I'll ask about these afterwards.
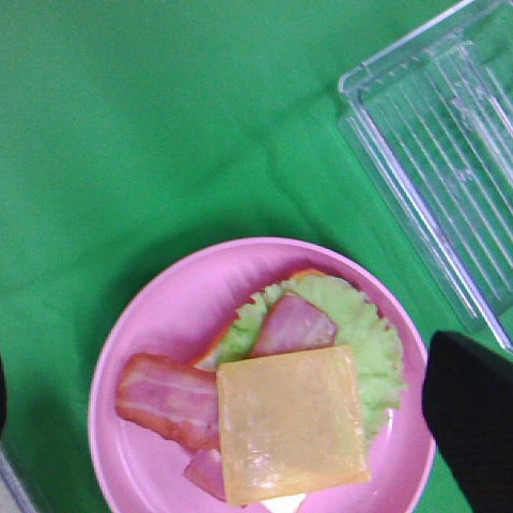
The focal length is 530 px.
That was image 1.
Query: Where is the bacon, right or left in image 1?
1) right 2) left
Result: 2
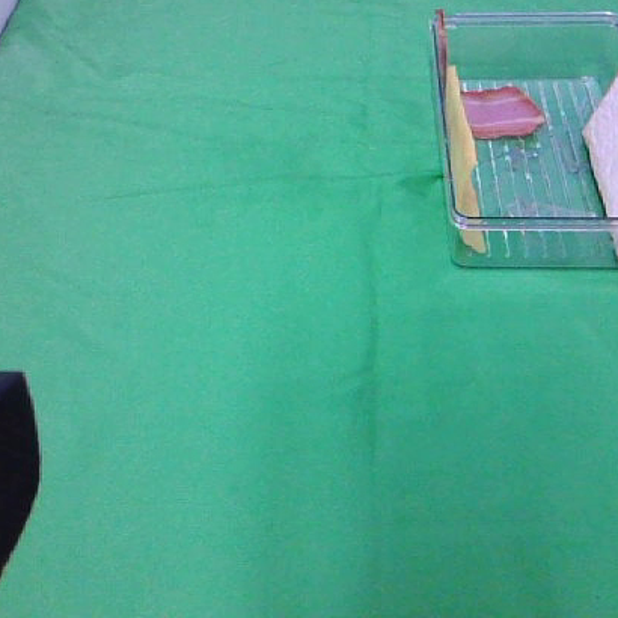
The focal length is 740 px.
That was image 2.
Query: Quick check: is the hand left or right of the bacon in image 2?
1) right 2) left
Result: 2
